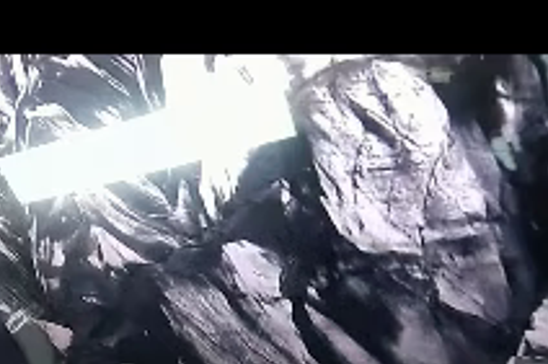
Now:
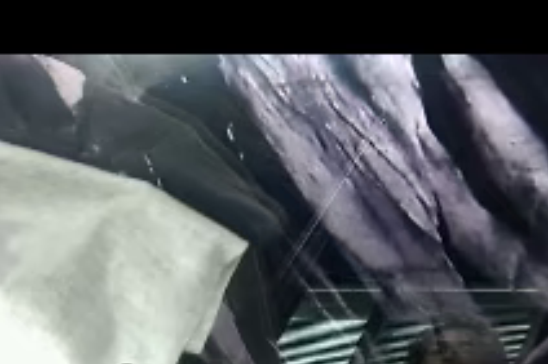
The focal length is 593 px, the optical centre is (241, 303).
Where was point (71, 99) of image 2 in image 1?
[61, 347]
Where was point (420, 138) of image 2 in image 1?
[305, 361]
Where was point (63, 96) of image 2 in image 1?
[55, 346]
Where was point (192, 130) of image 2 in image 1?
[153, 362]
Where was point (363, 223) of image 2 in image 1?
out of view
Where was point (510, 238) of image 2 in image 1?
out of view
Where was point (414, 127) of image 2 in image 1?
[301, 356]
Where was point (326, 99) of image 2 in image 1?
[243, 341]
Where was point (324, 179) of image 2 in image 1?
out of view
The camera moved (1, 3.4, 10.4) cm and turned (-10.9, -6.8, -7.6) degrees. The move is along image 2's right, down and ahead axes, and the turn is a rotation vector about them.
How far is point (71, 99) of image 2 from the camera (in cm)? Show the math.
In image 1: (61, 347)
Lens distortion: small
With the camera's turn undone = (61, 347) rotated by (10.9, 6.8, 7.6) degrees = (138, 215)
Parallax in y = 215 - 99 = 116 px
Pixels from centre = 215 - 303 = -88 px
Depth = (focal length * move down - pixels from centre * move ahead) / parallax = (593 * 3.4 - (-88) * 10.4) / 116 = (2016.2 - (-915.2)) / 116 = 2931.4 / 116 = 25.3 cm
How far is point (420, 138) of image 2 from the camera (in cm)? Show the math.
In image 1: (305, 361)
Lens distortion: small
With the camera's turn undone = (305, 361) rotated by (10.9, 6.8, 7.6) degrees = (376, 261)
Parallax in y = 261 - 138 = 123 px
Pixels from centre = 261 - 303 = -42 px
Depth = (focal length * move down - pixels from centre * move ahead) / parallax = (593 * 3.4 - (-42) * 10.4) / 123 = (2016.2 - (-436.8)) / 123 = 2453 / 123 = 19.9 cm
